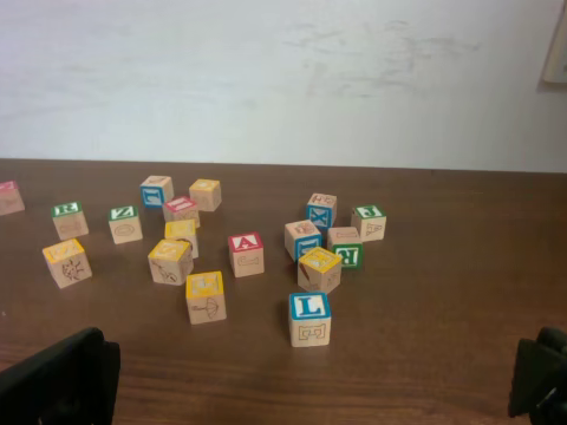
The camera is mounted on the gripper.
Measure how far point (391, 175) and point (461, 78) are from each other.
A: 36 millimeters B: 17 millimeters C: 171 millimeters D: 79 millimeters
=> C: 171 millimeters
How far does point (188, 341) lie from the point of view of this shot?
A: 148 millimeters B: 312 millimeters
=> B: 312 millimeters
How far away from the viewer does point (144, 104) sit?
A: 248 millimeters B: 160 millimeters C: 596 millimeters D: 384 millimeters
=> C: 596 millimeters
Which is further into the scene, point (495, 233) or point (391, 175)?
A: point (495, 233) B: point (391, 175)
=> B: point (391, 175)
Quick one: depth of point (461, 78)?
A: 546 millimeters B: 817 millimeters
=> A: 546 millimeters
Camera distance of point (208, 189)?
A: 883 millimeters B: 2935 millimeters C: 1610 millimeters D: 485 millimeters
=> D: 485 millimeters
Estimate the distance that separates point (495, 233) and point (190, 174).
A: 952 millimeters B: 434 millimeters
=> B: 434 millimeters
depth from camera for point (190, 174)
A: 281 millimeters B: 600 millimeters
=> B: 600 millimeters
